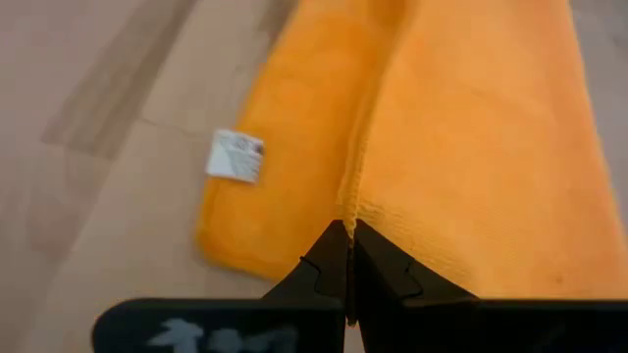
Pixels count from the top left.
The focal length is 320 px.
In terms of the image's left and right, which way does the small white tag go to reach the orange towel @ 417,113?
right
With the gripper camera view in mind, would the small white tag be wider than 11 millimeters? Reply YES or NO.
YES
